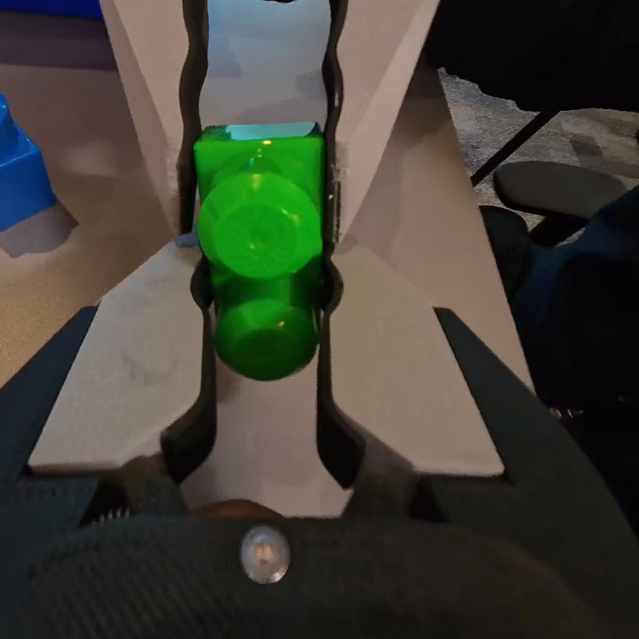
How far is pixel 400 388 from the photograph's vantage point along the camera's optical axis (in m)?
0.080

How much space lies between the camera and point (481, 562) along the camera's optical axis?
5.7 centimetres

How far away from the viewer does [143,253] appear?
188 millimetres

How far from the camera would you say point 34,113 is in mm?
188

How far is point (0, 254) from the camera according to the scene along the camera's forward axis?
162 mm

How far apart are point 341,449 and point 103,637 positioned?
4.2cm

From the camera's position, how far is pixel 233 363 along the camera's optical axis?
0.102 m

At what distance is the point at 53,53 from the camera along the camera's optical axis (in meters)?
0.203

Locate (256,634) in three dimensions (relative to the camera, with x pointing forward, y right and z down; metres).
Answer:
(0.048, -0.007, 0.032)

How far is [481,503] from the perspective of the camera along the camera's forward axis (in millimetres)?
66

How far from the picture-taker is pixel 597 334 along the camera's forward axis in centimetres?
38.1

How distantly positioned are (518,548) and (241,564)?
36 millimetres

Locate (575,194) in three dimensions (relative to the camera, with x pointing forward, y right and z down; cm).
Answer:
(59.5, 33.7, -17.6)

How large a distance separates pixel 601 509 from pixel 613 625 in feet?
0.047

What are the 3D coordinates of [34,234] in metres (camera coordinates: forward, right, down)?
(0.170, -0.129, -0.039)
